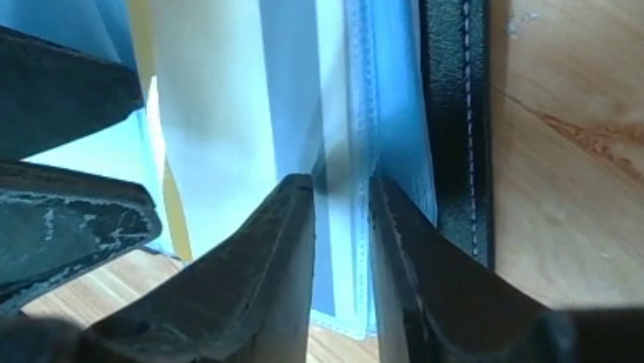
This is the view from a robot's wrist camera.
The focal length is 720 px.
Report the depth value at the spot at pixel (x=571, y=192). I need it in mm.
132 millimetres
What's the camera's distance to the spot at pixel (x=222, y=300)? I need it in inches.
3.3 inches
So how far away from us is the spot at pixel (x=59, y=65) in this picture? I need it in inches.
6.6 inches
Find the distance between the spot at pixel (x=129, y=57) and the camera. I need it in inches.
6.7 inches
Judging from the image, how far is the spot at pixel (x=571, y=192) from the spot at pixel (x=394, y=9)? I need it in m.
0.048 metres
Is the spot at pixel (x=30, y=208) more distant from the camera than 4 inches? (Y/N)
Y
